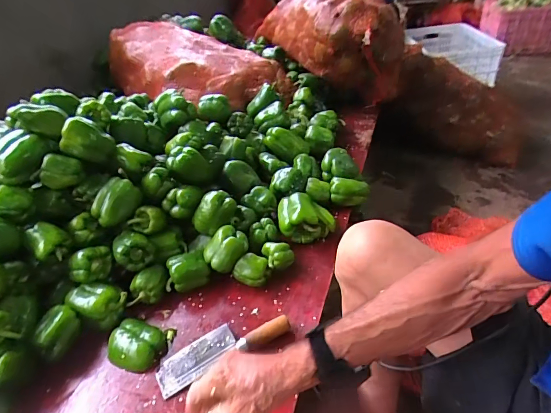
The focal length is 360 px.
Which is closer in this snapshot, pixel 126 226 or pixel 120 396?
pixel 120 396

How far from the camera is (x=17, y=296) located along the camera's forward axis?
63.0 cm

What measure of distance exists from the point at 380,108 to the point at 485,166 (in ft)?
1.51

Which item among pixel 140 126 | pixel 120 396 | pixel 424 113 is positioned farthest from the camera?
pixel 424 113

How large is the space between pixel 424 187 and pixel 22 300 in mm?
1242

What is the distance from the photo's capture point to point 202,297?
0.68 meters

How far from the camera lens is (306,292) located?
672 mm

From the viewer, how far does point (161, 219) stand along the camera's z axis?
70.2cm

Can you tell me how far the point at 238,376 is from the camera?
399 millimetres

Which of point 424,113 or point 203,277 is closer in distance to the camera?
point 203,277

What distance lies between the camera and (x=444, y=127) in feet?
4.69

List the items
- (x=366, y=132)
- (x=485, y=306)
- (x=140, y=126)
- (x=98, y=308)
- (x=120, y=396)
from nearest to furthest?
(x=485, y=306) → (x=120, y=396) → (x=98, y=308) → (x=140, y=126) → (x=366, y=132)

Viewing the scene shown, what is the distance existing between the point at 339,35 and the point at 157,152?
2.295 ft

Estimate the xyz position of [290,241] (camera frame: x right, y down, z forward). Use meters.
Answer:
(0.031, 0.073, 0.751)

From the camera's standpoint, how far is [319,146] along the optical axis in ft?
3.37

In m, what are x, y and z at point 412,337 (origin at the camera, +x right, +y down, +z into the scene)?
(0.147, 0.140, 0.386)

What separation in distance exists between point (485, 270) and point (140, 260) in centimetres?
56.6

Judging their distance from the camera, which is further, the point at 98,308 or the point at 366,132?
the point at 366,132

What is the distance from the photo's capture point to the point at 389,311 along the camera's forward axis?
0.38 meters

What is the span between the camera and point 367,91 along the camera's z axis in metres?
1.31

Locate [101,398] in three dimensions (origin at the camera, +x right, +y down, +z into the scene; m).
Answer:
(-0.265, 0.292, 0.551)

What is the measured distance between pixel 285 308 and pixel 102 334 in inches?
12.70

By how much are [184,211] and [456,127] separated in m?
1.19
